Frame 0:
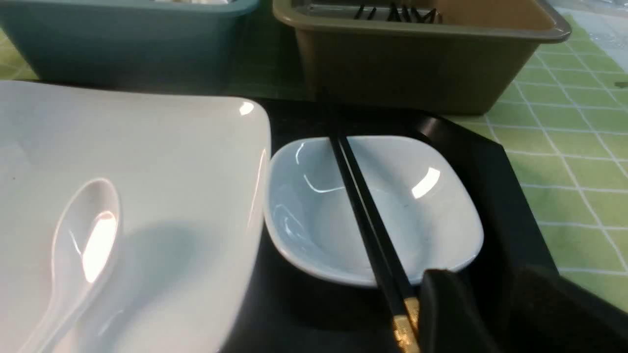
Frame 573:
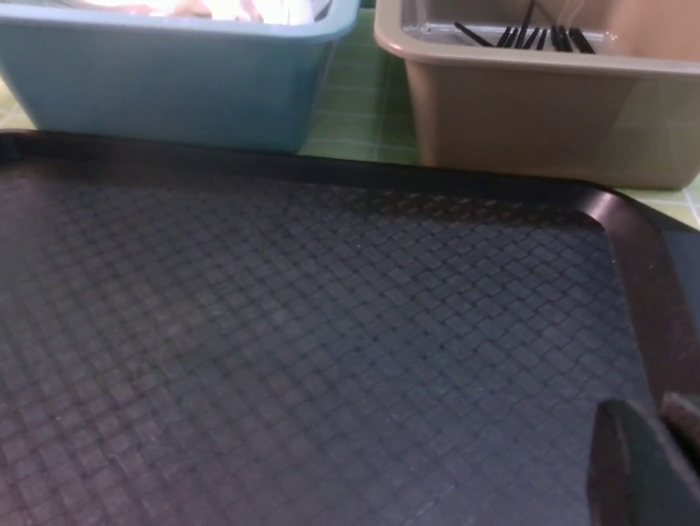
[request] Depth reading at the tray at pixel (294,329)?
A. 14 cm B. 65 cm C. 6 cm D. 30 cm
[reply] D
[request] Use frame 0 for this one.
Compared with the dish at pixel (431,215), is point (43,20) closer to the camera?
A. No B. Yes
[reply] A
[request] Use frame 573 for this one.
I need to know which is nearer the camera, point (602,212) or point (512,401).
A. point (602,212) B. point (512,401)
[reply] B
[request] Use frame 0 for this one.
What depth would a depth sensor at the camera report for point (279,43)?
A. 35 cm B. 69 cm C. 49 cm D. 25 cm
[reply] C
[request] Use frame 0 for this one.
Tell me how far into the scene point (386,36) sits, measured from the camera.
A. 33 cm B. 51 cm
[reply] A
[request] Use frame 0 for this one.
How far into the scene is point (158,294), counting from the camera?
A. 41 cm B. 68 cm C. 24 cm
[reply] C
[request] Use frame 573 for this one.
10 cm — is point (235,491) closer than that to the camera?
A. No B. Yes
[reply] A
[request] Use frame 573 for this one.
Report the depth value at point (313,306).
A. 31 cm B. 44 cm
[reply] A
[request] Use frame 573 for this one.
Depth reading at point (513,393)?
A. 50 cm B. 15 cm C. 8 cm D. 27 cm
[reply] D
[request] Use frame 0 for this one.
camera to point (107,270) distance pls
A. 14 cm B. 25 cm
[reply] B
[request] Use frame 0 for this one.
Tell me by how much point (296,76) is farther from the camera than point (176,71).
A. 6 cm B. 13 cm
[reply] A
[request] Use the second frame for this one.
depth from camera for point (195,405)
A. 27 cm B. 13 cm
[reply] A
